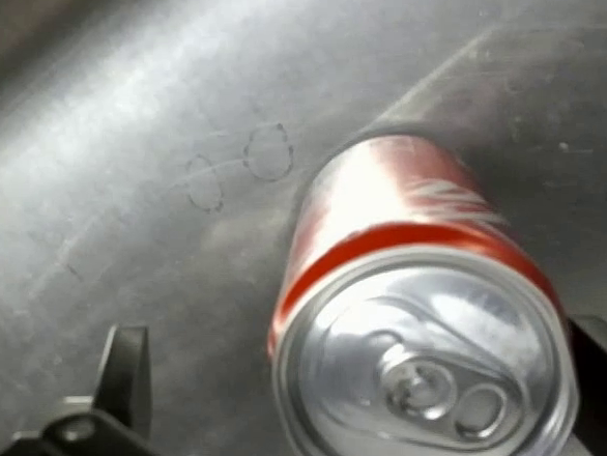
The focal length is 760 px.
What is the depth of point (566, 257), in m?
0.219
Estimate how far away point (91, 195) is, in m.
0.239
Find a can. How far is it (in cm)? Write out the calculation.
Position in the image: (416, 336)
Opposite edges: (269, 350), (555, 297)
Apparent size = sqrt((555 - 269)**2 + (350 - 297)**2) = 291 px
Actual size ~ 4.9 cm
Distance from the camera = focal length * actual size / apparent size = 760 * 4.9 / 291 = 12.8 cm
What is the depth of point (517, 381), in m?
0.131
